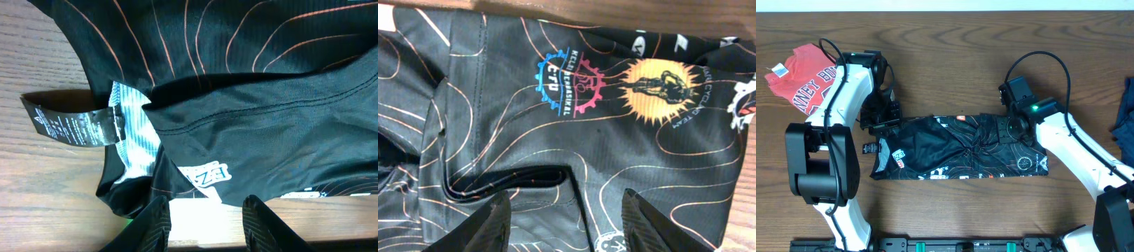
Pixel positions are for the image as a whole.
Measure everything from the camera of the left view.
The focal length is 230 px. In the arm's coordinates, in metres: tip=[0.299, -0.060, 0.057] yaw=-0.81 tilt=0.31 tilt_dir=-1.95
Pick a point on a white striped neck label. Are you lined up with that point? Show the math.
White striped neck label: pixel (132, 133)
Going straight down, the gripper lands at: (193, 119)
Gap right in the picture ≈ -0.041 m
Gap up in the picture ≈ -0.018 m
Picture right, in the arm's axes = (cos(yaw), sin(yaw)) = (cos(-0.81), sin(-0.81)) = (0.689, -0.724)
Picture up, in the arm's axes = (-sin(yaw), cos(yaw)) = (0.724, 0.689)
Move = gap right × picture right + gap up × picture up = -0.041 × (0.689, -0.724) + (-0.018) × (0.724, 0.689) = (-0.041, 0.017) m
Target = tip + move = (0.299, -0.060) + (-0.041, 0.017) = (0.258, -0.043) m
Distance to move = √((-0.041)² + 0.017²) = 0.044 m
Lined up (within 0.02 m)? 0.044 ≥ 0.02, so no
